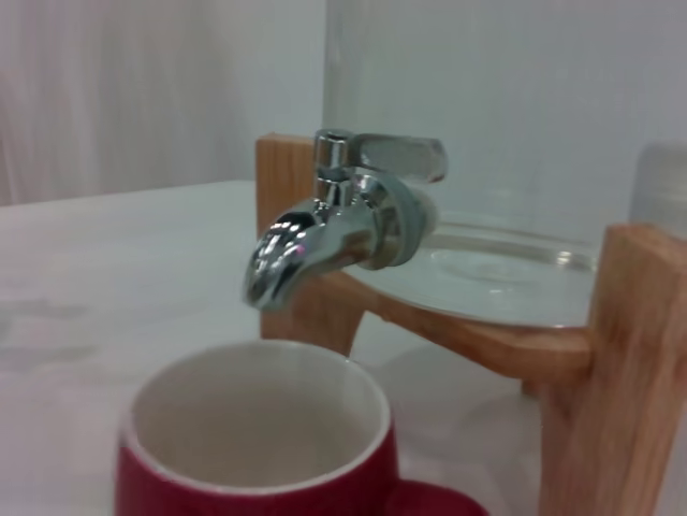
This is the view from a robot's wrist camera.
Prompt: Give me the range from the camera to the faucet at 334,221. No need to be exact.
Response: about 21cm

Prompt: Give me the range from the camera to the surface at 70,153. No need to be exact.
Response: about 129cm

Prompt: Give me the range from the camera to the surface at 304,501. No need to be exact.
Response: about 17cm

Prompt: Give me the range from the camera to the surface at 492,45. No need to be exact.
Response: about 19cm

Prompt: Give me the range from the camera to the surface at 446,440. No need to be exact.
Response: about 33cm

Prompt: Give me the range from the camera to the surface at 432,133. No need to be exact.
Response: about 21cm

